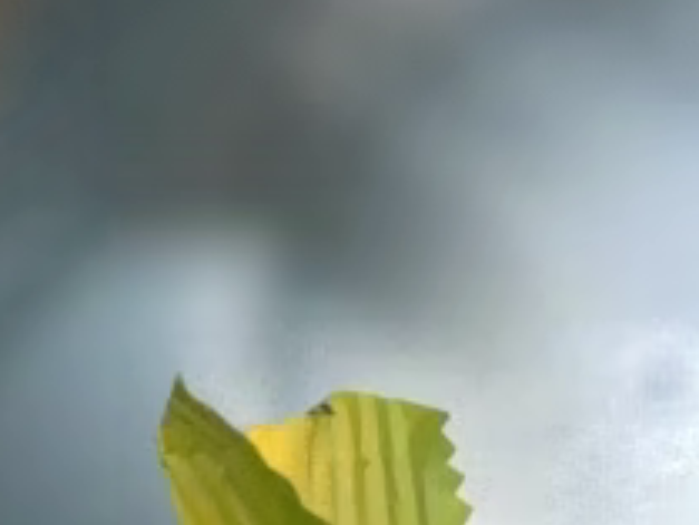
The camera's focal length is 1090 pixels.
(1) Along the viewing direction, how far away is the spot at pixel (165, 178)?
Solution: Approximately 16.4 cm
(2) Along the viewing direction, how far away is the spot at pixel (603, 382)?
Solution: Approximately 16.6 cm
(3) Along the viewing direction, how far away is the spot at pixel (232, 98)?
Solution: Approximately 16.2 cm
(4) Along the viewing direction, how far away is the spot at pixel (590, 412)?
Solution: Approximately 16.7 cm
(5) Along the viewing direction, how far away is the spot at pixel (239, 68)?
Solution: Approximately 16.2 cm
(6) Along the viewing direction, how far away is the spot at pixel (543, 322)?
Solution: Approximately 16.5 cm
